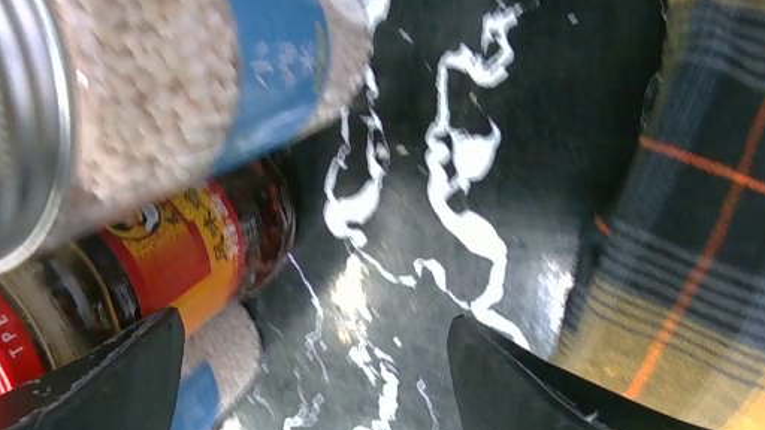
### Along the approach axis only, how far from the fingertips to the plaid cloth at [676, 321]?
0.5cm.

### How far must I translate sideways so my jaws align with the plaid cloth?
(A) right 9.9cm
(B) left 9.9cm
(A) right 9.9cm

